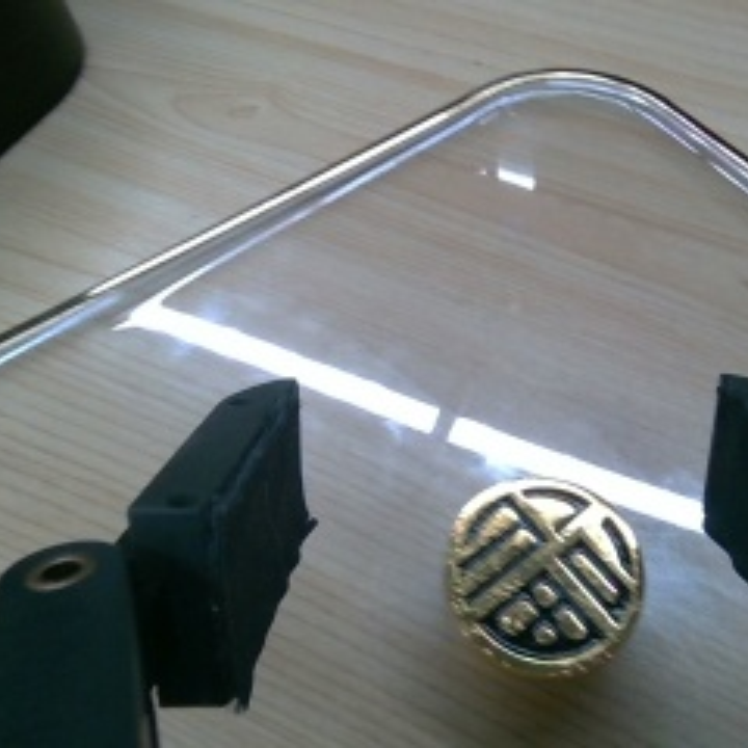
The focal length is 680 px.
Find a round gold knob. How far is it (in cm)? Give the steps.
Pixel: (546, 575)
Opposite edges: (447, 576), (643, 576)
Span in pixels = 643 − 447 = 196 px
Real span ≈ 3.4 cm
Distance = focal length × real span ÷ span in pixels = 680 × 3.4 ÷ 196 = 11.8 cm
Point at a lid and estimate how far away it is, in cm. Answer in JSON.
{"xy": [537, 266], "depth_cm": 18.0}
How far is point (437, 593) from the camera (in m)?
0.14
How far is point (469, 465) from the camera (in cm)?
15.2
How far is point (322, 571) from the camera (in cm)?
14.0
